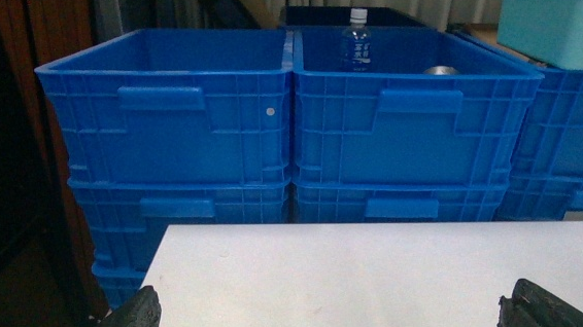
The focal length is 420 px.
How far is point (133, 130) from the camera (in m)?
0.532
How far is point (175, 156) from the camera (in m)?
0.553
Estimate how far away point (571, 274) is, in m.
0.507
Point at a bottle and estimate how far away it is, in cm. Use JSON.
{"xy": [354, 44], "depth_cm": 79.3}
